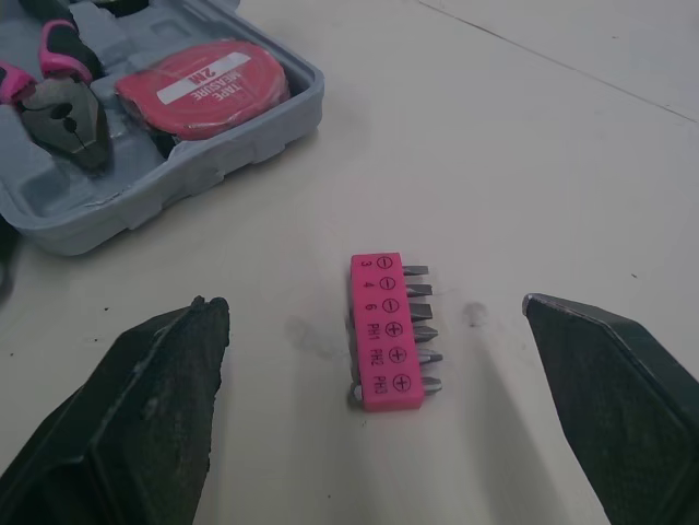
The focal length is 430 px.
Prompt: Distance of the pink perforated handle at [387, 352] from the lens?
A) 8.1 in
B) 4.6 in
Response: B)

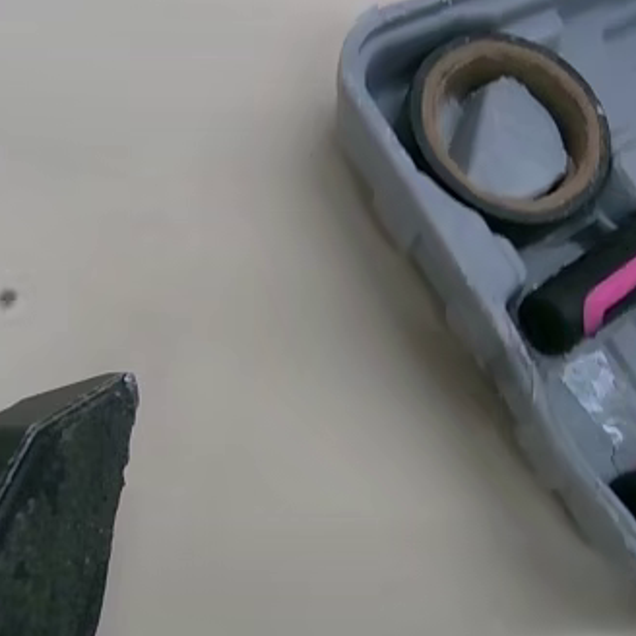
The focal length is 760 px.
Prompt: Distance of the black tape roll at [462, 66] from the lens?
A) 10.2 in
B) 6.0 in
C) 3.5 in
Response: B)

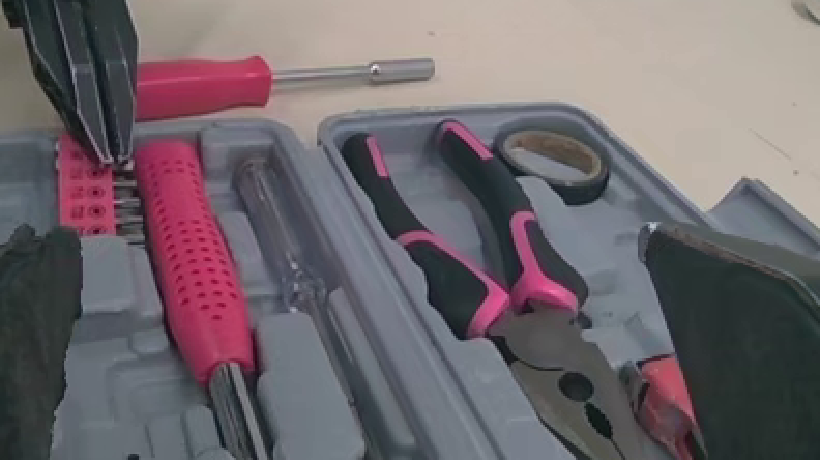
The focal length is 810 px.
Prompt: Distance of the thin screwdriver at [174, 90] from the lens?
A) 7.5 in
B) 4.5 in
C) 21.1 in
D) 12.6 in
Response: D)

